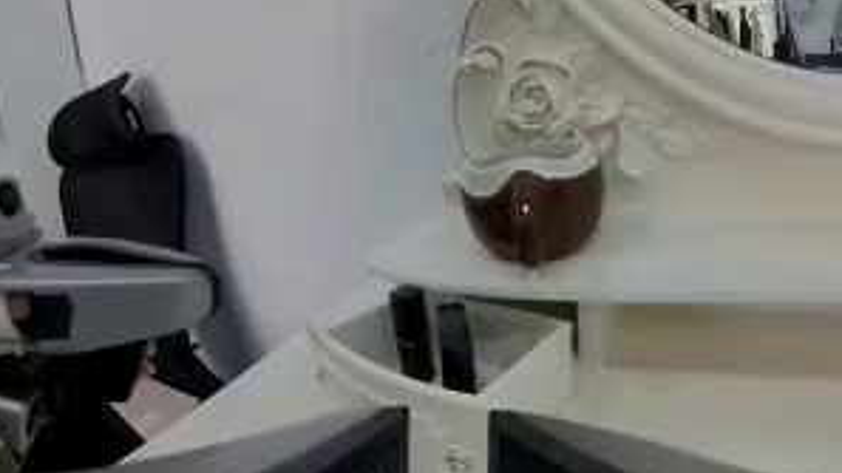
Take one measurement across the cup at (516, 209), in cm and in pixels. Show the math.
True span: about 8.8 cm
Edges: (470, 223), (601, 184)
Span in the image = sqrt((601 - 470)^2 + (223 - 184)^2) = 137 px
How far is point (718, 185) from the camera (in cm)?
30.2
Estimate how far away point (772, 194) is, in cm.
27.8
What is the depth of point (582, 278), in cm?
25.3
